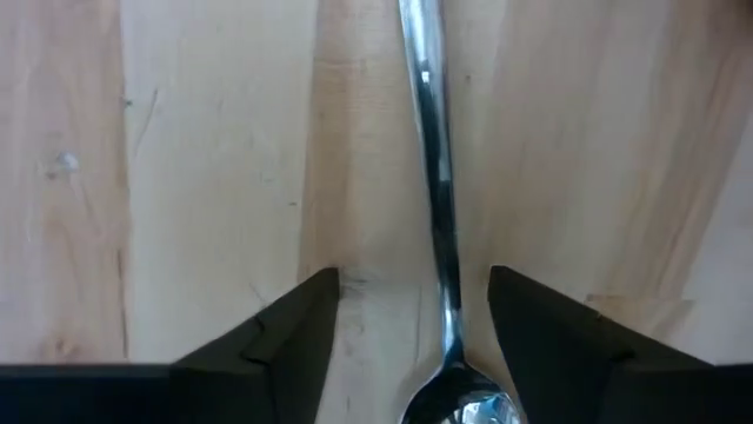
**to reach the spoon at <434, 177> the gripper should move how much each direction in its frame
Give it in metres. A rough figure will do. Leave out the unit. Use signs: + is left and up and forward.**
[0.00, 0.03, 0.00]

